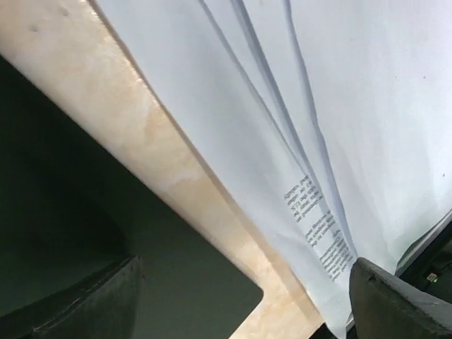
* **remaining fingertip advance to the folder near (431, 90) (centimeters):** 11.9
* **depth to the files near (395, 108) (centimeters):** 21.3
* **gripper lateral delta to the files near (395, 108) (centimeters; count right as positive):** 8.4
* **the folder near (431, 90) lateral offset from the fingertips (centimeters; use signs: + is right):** 10.9
